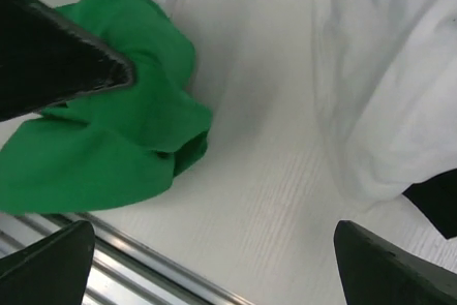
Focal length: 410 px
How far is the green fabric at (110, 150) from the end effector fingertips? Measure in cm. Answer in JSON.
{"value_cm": 13.0}
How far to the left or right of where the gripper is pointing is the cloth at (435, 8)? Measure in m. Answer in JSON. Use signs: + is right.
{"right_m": 0.144}
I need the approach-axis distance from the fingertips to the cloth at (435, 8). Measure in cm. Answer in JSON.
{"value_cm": 17.1}
